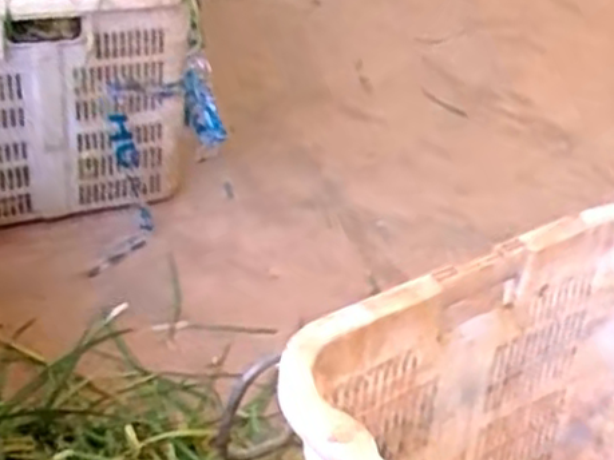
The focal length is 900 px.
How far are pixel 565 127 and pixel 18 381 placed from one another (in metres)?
1.144

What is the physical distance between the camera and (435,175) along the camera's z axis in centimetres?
154.7

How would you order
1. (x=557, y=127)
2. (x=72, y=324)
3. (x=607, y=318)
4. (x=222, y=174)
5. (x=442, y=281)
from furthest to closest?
(x=557, y=127) > (x=222, y=174) > (x=72, y=324) > (x=607, y=318) > (x=442, y=281)

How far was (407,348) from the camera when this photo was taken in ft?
2.374

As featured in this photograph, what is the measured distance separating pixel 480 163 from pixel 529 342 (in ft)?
2.676

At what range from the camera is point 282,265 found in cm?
131.3

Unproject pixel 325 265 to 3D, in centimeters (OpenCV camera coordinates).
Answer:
(2.8, 5.3, 132.7)

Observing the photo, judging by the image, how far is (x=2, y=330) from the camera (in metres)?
1.133

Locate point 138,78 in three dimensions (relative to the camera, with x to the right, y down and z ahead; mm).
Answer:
(-237, -213, 1273)

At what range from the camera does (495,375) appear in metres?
0.834

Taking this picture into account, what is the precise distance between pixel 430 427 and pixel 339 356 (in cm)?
18.1

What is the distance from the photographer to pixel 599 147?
167.2cm

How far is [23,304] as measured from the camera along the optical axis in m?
1.202

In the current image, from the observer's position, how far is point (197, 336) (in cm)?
117.7

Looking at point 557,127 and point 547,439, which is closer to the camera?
point 547,439

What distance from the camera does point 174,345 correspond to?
3.818ft

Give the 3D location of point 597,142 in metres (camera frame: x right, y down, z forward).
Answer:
(0.549, -0.165, 1.694)

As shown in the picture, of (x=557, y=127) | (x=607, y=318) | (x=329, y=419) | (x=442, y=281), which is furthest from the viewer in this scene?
(x=557, y=127)

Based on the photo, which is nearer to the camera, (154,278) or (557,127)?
(154,278)

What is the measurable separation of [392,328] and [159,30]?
2.204 feet

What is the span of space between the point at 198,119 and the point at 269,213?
202 mm

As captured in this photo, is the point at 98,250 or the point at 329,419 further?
the point at 98,250

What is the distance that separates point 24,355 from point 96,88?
0.377 metres
